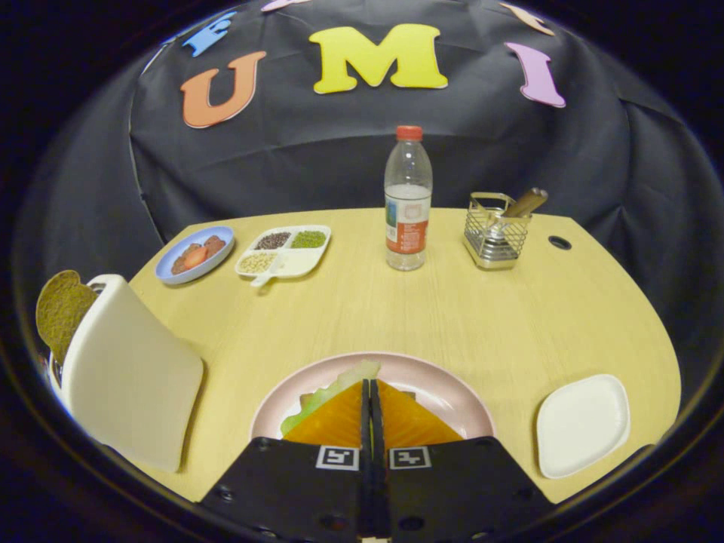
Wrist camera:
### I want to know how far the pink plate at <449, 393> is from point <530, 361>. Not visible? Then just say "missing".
121 mm

